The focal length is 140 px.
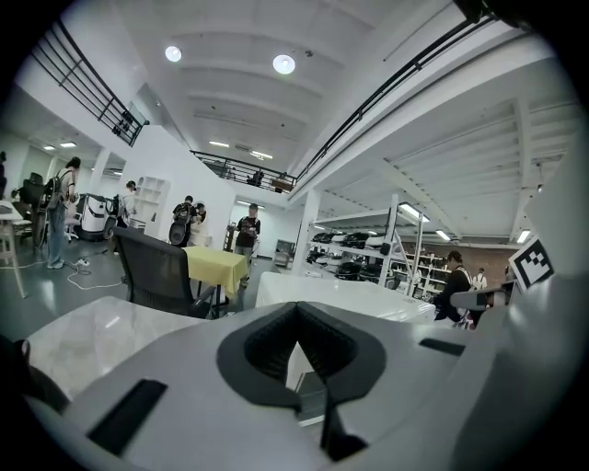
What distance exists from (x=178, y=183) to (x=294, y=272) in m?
3.759

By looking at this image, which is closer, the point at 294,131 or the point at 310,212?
the point at 310,212

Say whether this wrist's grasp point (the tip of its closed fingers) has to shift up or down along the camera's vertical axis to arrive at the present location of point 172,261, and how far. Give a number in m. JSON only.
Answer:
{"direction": "down", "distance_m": 0.055}

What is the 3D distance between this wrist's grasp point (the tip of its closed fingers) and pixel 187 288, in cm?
70.6

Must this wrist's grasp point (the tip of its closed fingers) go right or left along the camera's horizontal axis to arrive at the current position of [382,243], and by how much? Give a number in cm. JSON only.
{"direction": "right", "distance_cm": 76.2}

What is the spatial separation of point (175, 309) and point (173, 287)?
0.164 m

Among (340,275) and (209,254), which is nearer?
(209,254)

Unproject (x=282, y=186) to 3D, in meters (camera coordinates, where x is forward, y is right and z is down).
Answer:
(5.276, -0.530, -1.946)

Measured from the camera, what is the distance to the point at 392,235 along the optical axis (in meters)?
1.061

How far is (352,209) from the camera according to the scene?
437.5 centimetres

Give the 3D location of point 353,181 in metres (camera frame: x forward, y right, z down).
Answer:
(2.715, 1.232, -1.147)

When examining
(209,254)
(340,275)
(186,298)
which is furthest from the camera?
(340,275)

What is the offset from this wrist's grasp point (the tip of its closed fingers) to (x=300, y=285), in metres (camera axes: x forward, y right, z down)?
(0.195, 0.003, 0.060)

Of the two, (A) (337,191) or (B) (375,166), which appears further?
(A) (337,191)

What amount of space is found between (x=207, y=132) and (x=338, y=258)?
332.79 inches

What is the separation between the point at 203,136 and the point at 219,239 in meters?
6.732

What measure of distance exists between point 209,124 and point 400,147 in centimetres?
789.2

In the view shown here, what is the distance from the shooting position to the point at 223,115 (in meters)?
4.545

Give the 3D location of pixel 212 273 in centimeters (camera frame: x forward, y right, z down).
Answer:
(117.7, -78.7, 35.9)

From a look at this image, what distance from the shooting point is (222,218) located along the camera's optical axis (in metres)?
3.341

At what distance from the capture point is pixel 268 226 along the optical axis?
18.538ft

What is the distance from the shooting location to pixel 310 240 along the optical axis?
284.1cm

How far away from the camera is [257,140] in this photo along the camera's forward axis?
6052 millimetres

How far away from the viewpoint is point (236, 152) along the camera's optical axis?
6959 mm

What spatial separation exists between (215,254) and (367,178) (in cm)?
284.2

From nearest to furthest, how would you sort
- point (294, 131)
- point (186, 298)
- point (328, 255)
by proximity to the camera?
point (186, 298) < point (328, 255) < point (294, 131)

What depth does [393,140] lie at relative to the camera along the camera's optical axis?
44.85 inches
